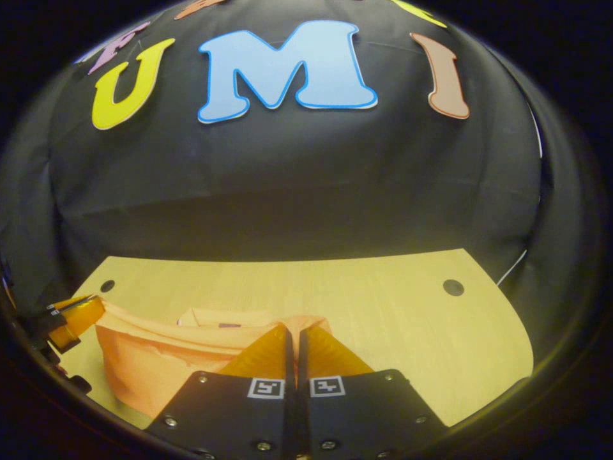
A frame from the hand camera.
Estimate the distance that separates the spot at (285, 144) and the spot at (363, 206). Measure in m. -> 0.206 metres
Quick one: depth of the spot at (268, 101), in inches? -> 11.8 inches
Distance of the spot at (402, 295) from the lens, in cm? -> 34.4 centimetres
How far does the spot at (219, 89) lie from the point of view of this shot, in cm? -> 27.7 centimetres
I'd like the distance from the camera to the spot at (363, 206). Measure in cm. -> 40.4 centimetres
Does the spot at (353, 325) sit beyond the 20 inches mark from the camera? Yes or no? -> no
